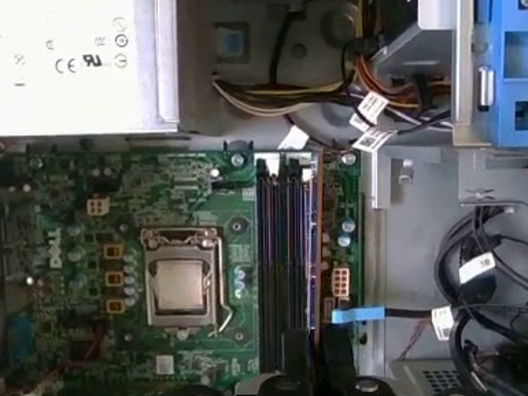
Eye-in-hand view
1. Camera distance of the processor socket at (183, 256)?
around 35.7 cm
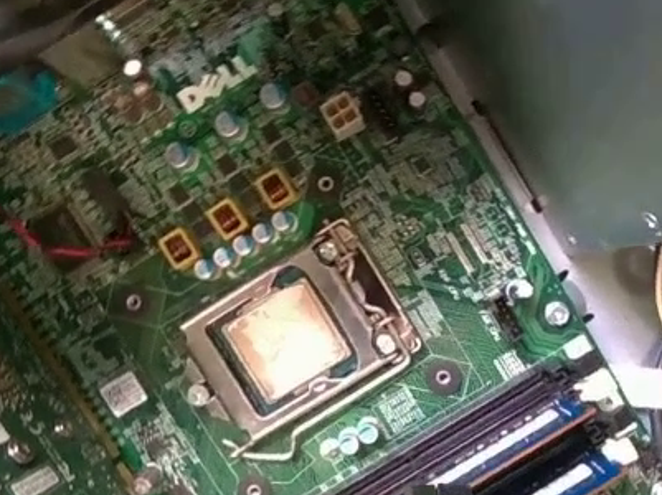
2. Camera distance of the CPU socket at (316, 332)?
around 21.3 cm
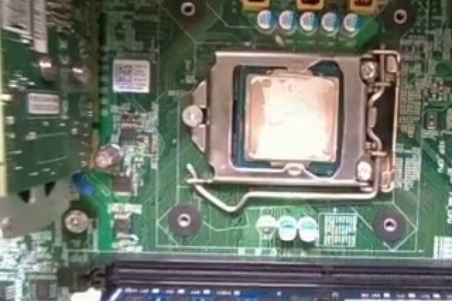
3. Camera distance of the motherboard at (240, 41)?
around 19.7 cm
